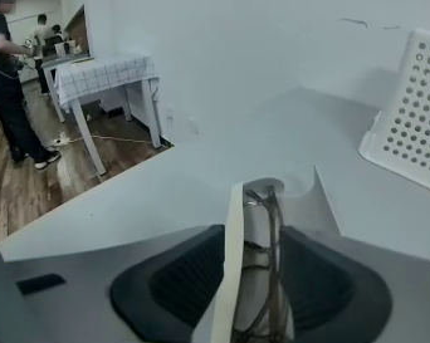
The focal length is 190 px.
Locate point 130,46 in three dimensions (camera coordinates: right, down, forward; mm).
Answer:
(-704, -941, 1262)

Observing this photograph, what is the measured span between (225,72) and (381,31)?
1.947 ft

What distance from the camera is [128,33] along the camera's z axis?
47.20 inches

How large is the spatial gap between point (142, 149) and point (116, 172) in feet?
0.93

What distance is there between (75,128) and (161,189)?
215.3 centimetres

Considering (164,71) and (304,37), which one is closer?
(304,37)

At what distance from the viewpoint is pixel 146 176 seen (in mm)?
259

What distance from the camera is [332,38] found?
382 millimetres

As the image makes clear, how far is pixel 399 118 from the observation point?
7.37 inches

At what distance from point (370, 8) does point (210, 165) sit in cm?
54.7

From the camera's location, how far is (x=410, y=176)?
8.05 inches

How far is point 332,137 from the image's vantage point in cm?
31.6

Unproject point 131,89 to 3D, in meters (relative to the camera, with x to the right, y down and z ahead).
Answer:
(-0.741, -0.671, 1.514)

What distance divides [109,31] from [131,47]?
1.827ft

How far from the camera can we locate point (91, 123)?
73.02 inches

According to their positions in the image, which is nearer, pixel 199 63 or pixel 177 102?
pixel 199 63

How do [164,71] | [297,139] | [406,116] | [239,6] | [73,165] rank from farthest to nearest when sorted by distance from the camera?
1. [73,165]
2. [164,71]
3. [239,6]
4. [297,139]
5. [406,116]

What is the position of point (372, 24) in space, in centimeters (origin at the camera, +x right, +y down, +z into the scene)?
(39.0, -36.1, 28.5)

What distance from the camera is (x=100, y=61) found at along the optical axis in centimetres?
104.7

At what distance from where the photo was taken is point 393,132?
0.20 meters

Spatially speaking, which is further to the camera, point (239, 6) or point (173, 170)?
point (239, 6)

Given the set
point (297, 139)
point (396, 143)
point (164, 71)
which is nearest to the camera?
point (396, 143)

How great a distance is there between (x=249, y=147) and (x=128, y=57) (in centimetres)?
120.7
